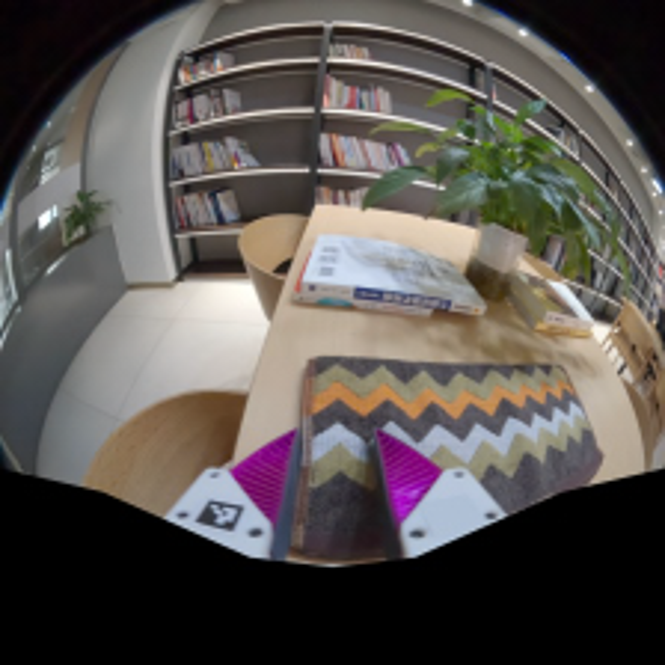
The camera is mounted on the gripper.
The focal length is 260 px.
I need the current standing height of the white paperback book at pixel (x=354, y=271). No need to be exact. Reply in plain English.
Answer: I'd say 38 millimetres.
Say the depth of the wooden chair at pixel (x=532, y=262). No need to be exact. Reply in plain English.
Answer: The camera is 702 millimetres from the wooden chair at pixel (x=532, y=262).
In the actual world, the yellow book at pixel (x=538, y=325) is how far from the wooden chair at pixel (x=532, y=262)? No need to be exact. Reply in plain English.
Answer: approx 572 millimetres
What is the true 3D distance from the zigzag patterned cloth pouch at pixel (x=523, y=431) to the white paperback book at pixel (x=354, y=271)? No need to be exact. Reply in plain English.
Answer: About 292 millimetres.
